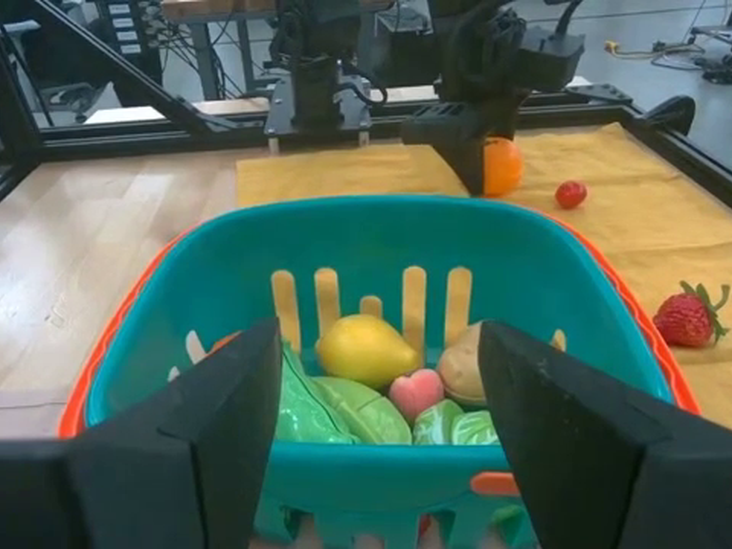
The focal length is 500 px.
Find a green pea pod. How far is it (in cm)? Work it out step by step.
Position in the image: (435, 420)
Endpoints: (415, 422), (453, 422)
Span in the image = 453 - 415 = 38 px
Physical span ≈ 1.8 cm
Distance from the camera = focal length · physical span / span in the image = 500 · 1.8 / 38 = 23.7 cm
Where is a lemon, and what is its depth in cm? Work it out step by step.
Position in the image: (363, 351)
Endpoints: (334, 324), (391, 381)
Span in the image = √((391 - 334)² + (381 - 324)²) = 81 px
Physical span ≈ 4.5 cm
Distance from the camera = focal length · physical span / span in the image = 500 · 4.5 / 81 = 27.8 cm
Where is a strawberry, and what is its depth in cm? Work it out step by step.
Position in the image: (687, 319)
Endpoints: (688, 346), (694, 289)
Span in the image = √((694 - 688)² + (346 - 289)²) = 57 px
Physical span ≈ 3.6 cm
Distance from the camera = focal length · physical span / span in the image = 500 · 3.6 / 57 = 31.6 cm
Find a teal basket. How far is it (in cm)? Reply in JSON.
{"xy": [368, 488], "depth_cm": 15.5}
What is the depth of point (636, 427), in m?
0.063
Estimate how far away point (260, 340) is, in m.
0.095
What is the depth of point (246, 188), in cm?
50.9
